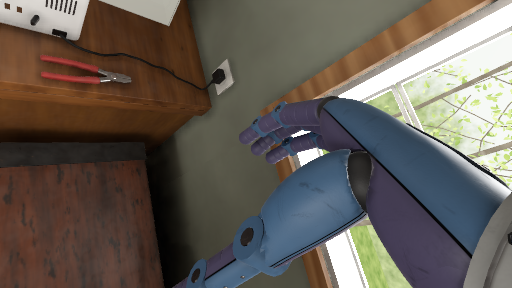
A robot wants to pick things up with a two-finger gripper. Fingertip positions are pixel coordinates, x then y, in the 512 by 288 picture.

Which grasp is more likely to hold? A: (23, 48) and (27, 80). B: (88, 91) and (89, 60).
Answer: B

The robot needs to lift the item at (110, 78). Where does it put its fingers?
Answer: [[89, 62], [91, 88]]

